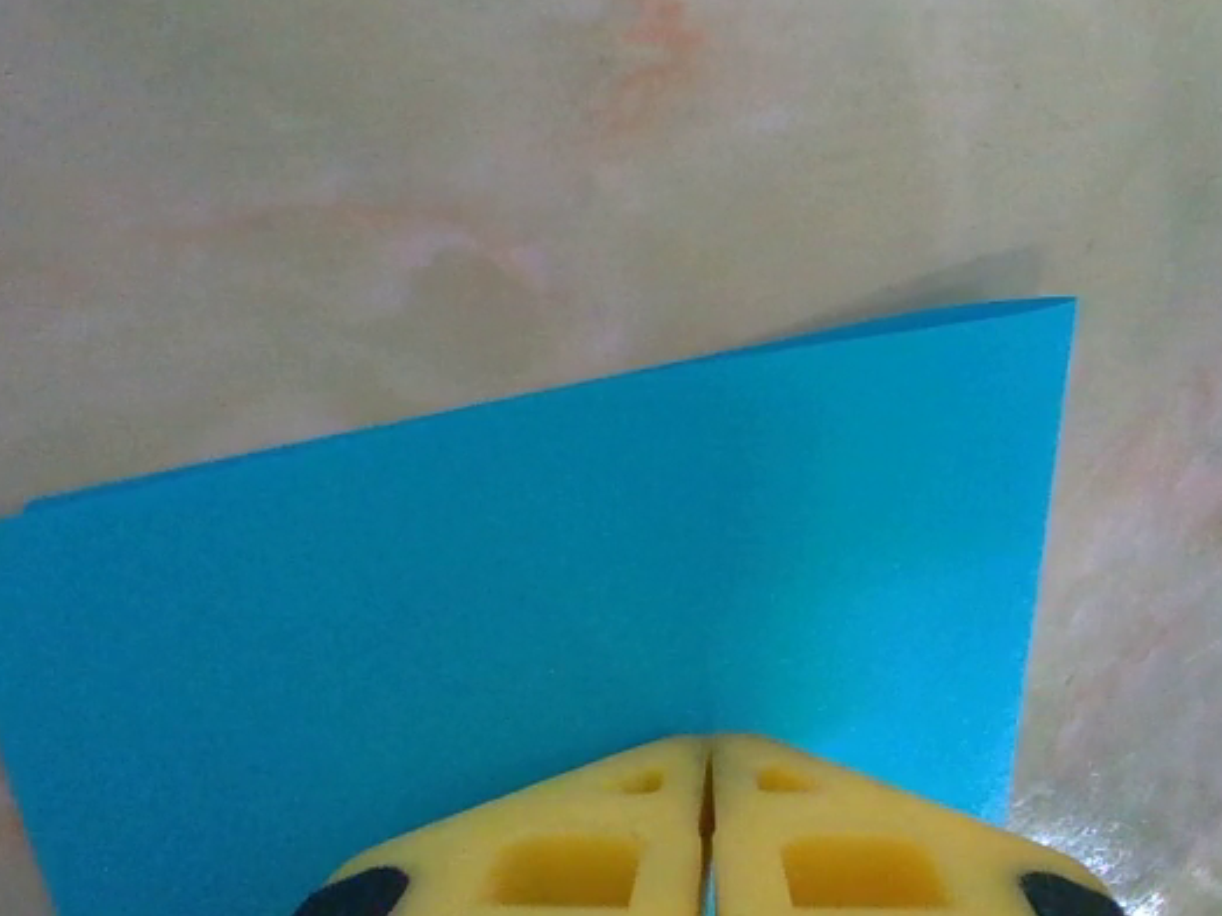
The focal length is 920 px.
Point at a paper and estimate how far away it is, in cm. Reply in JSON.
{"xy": [253, 667], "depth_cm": 6.4}
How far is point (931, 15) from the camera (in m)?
0.086
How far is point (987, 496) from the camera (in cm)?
10.5
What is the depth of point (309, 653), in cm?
6.6
